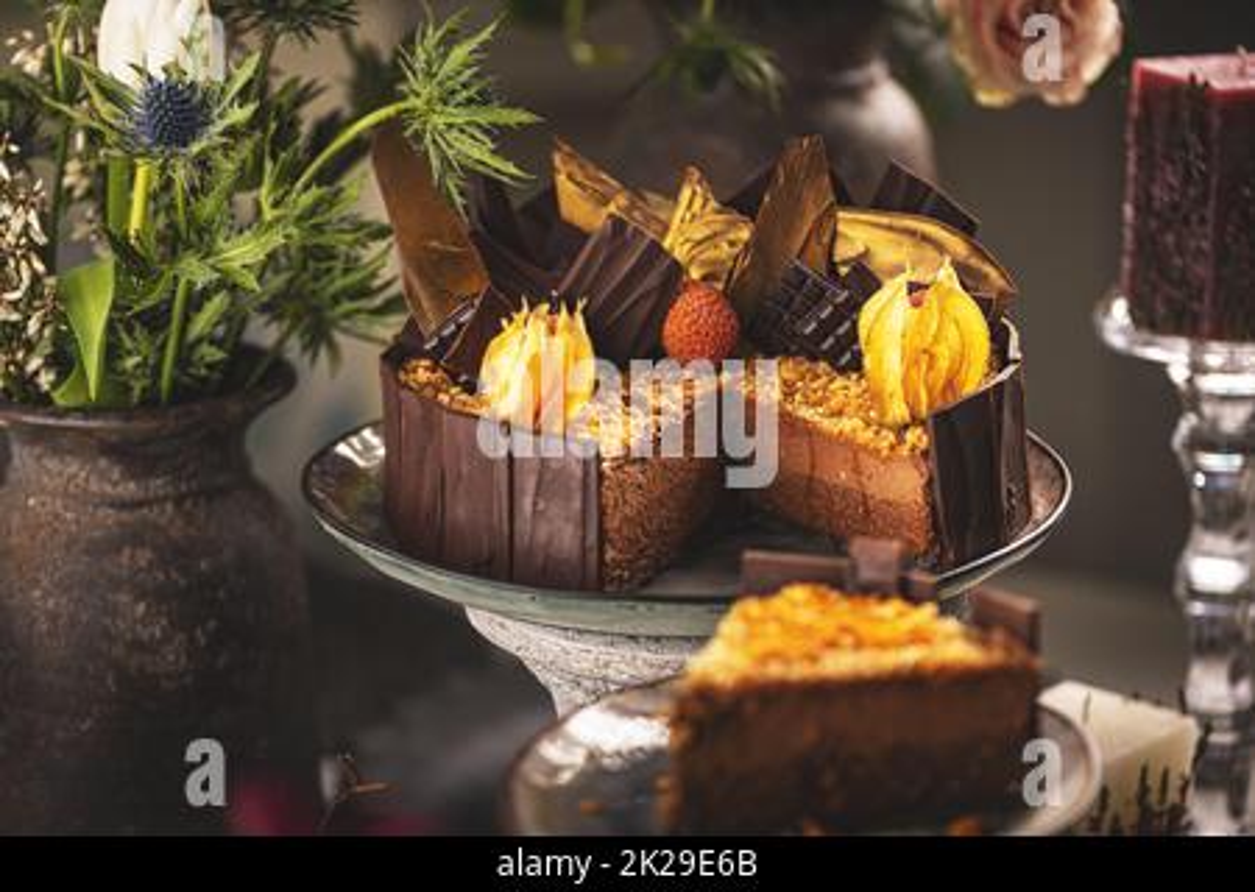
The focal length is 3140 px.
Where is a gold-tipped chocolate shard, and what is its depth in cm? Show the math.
Location: (425, 232)
Opposite edges: (386, 126), (453, 310)
Apparent size = √((453 − 386)² + (310 − 126)²) = 196 px
Physical size ≈ 6.8 cm
Distance from the camera = focal length × physical size / apparent size = 3140 × 6.8 / 196 = 108.9 cm
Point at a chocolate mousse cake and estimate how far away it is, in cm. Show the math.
Location: (693, 305)
Opposite edges: (386, 366), (1016, 366)
Apparent size = 1016 − 386 = 630 px
Physical size ≈ 21.2 cm
Distance from the camera = focal length × physical size / apparent size = 3140 × 21.2 / 630 = 105.7 cm
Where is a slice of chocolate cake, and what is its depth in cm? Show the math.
Location: (846, 717)
Opposite edges: (673, 737), (1036, 695)
Apparent size = √((1036 − 673)² + (737 − 695)²) = 365 px
Physical size ≈ 9.9 cm
Distance from the camera = focal length × physical size / apparent size = 3140 × 9.9 / 365 = 85.2 cm
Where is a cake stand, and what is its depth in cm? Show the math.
Location: (612, 620)
Opposite edges: (322, 525), (1036, 547)
Apparent size = √((1036 − 322)² + (547 − 525)²) = 714 px
Physical size ≈ 23.2 cm
Distance from the camera = focal length × physical size / apparent size = 3140 × 23.2 / 714 = 102.0 cm
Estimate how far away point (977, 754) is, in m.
0.862
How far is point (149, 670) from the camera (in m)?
1.123
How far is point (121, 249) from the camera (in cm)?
107.0
